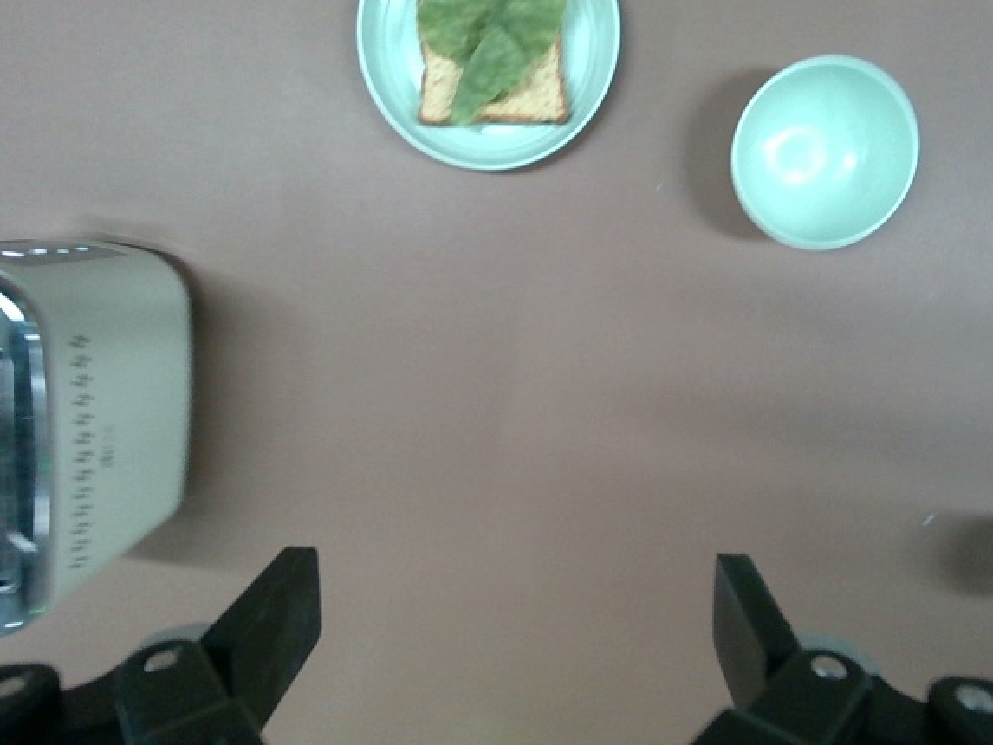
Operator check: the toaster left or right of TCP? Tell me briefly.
Measured against the claw, the toaster lies left.
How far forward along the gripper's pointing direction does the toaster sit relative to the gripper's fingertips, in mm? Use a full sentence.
The approach-axis offset between the TCP and the toaster is 286 mm.
